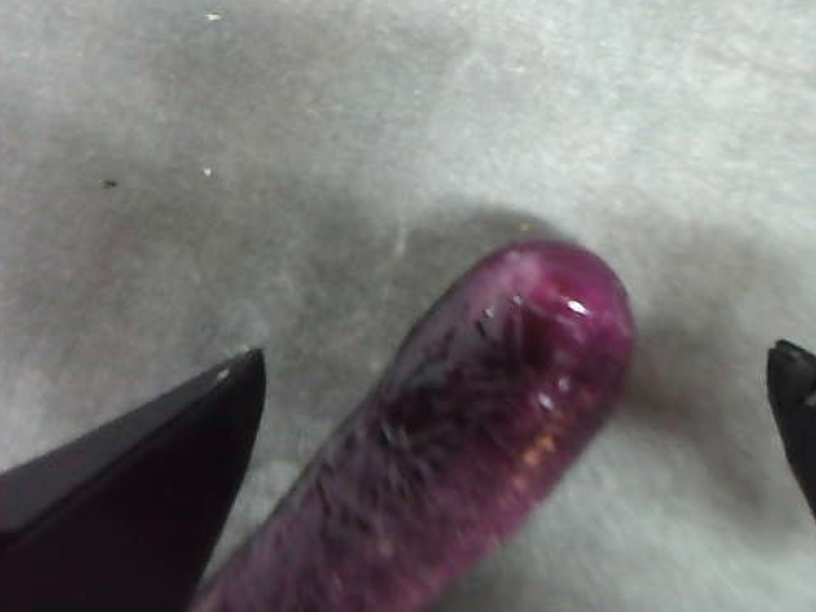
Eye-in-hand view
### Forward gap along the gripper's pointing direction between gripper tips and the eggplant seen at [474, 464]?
0.6 cm

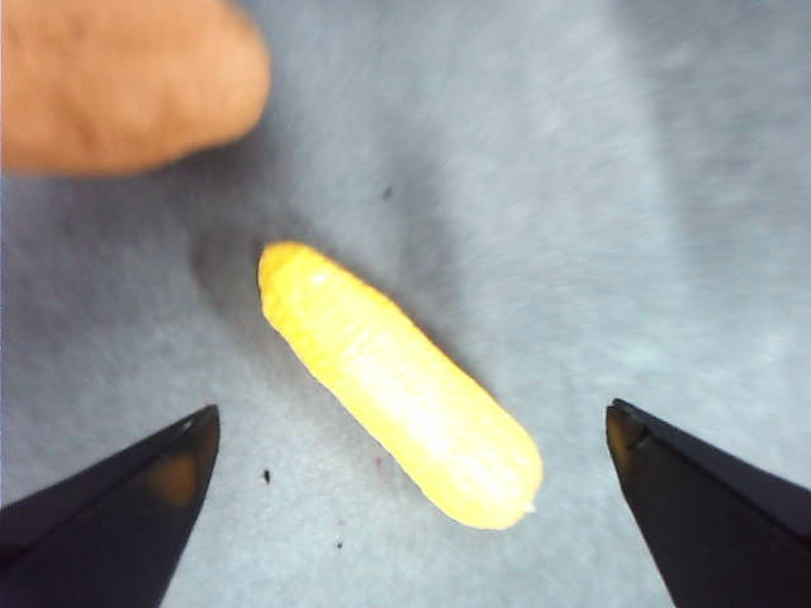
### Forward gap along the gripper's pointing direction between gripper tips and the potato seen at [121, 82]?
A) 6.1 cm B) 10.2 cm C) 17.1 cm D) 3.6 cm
A

